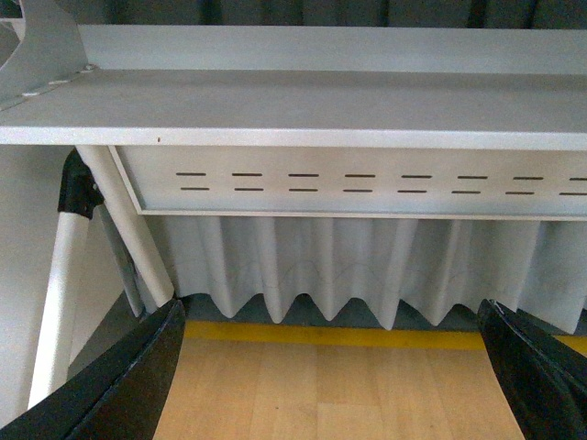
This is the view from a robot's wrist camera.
The surface at (470, 262) is further than the surface at (184, 423) by how much? Give it in inches. -> 4.0
Judge whether the surface at (269, 411) lies more than 15 in away from the camera. Answer yes or no. -> Yes.
What's the camera depth reading for the surface at (236, 390)? Give it in inches. -> 27.5
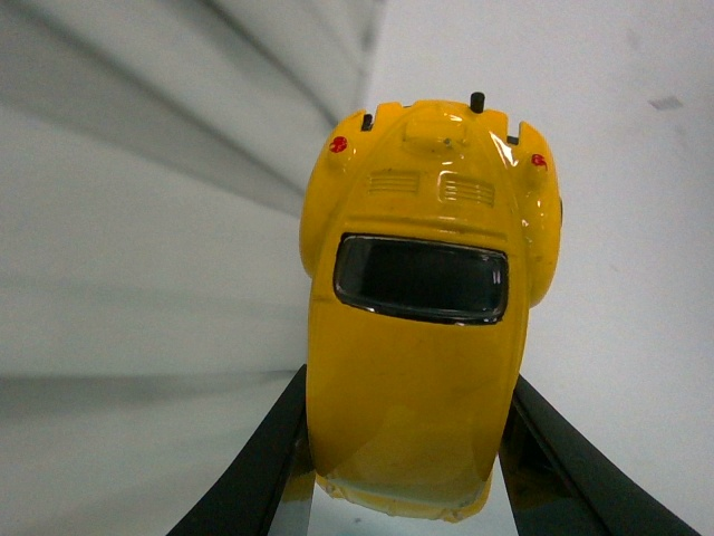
Judge whether the surface at (468, 421) lies more than 2.2 in away from the camera. Answer yes or no. -> Yes.
What's the camera depth reading for the surface at (464, 251)? Give it in inches. -> 2.8
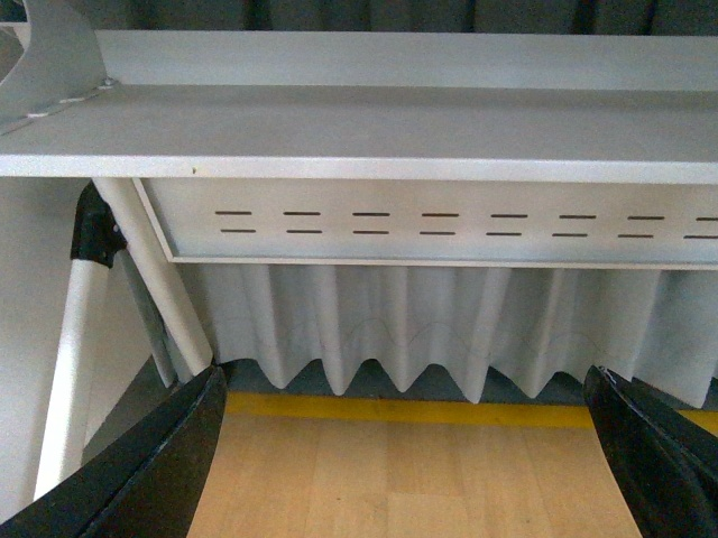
Judge whether the surface at (218, 109) lies more than 12 in away from the camera. Answer yes or no. -> Yes.
What's the camera depth reading for the surface at (500, 297)? Give it in inches. -> 26.8
